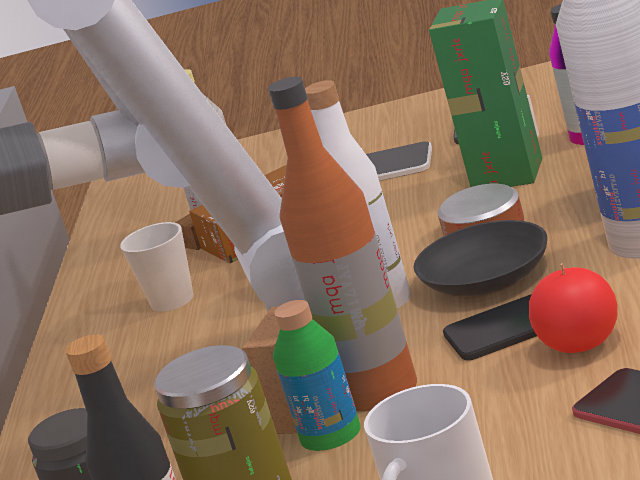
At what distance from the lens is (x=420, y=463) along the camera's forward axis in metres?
1.444

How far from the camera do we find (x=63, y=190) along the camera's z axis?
16.750 feet

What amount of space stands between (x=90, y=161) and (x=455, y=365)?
0.375m

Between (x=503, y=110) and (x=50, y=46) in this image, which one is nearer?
(x=503, y=110)

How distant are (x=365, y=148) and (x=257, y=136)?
0.196m

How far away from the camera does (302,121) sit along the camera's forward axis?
1.619 m

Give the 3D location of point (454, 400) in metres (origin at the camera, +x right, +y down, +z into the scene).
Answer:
(0.105, 0.125, 1.501)

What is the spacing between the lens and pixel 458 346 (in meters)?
1.748

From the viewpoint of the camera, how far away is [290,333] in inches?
64.17

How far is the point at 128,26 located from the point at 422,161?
60.5 centimetres

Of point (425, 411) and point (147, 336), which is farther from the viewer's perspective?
point (147, 336)

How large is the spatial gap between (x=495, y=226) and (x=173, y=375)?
47.5 cm

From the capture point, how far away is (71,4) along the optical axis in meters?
1.619

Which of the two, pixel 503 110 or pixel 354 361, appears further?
pixel 503 110

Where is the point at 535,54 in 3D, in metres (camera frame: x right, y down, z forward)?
(0.567, -0.488, 5.058)

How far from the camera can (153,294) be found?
6.595 feet

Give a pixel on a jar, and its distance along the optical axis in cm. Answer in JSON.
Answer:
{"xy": [60, 446], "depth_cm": 154.1}

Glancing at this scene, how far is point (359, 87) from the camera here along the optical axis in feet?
17.074
